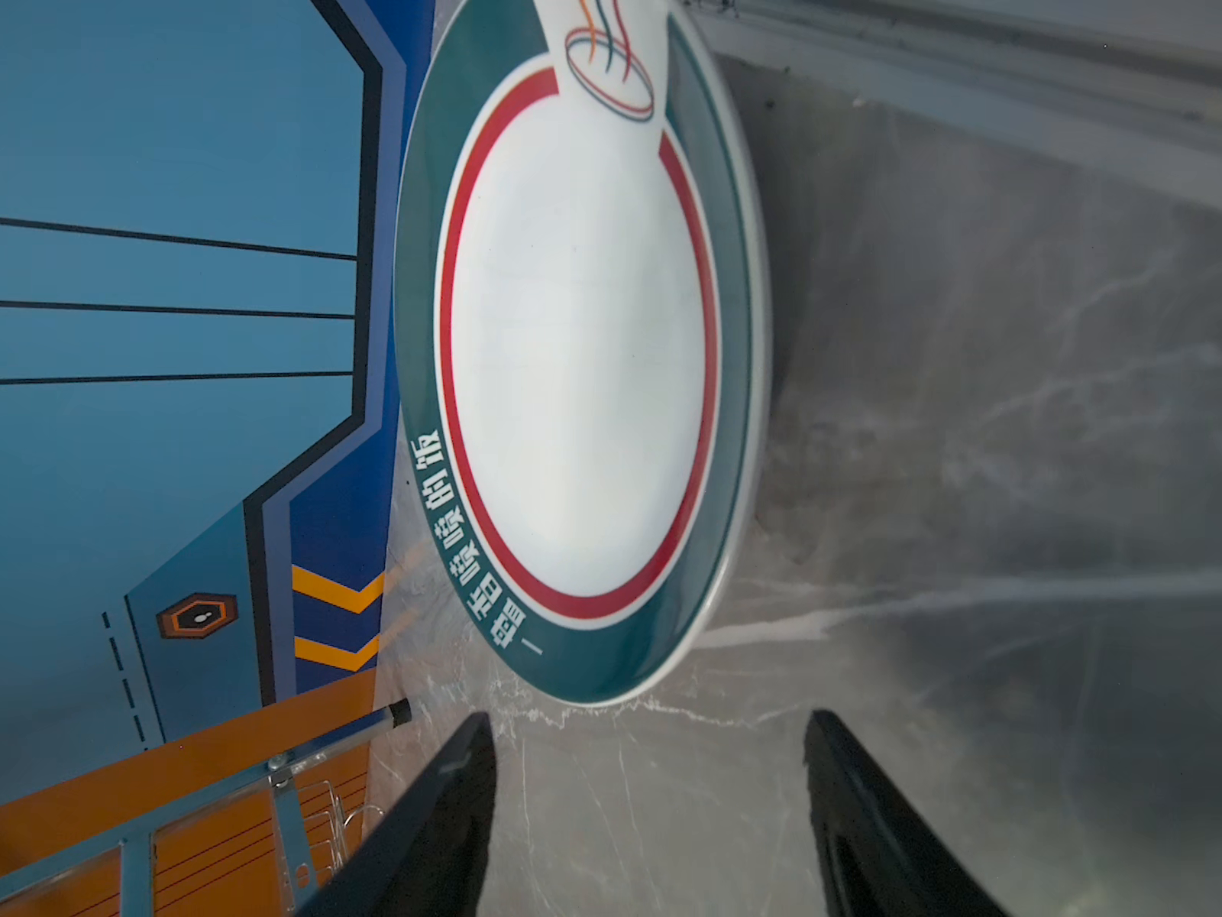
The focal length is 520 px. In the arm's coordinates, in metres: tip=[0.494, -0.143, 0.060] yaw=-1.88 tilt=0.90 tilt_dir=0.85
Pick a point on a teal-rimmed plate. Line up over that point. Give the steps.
Teal-rimmed plate: at (577, 358)
Going straight down, the gripper lands at: (784, 648)
Error right in the image ≈ -0.080 m
Error up in the image ≈ 0.065 m
Image right, in the arm's axes = (cos(yaw), sin(yaw)) = (cos(-1.88), sin(-1.88)) = (-0.304, -0.953)
Image up, in the arm's axes = (-sin(yaw), cos(yaw)) = (0.953, -0.304)
Move = error right * image right + error up * image up = -0.080 * (-0.304, -0.953) + 0.065 * (0.953, -0.304) = (0.086, 0.056) m
Target = tip + move = (0.494, -0.143) + (0.086, 0.056) = (0.580, -0.087) m
Distance to move = sqrt(0.086^2 + 0.056^2) = 0.103 m
Lined up already (within 0.02 m)? 0.103 >= 0.02, so no
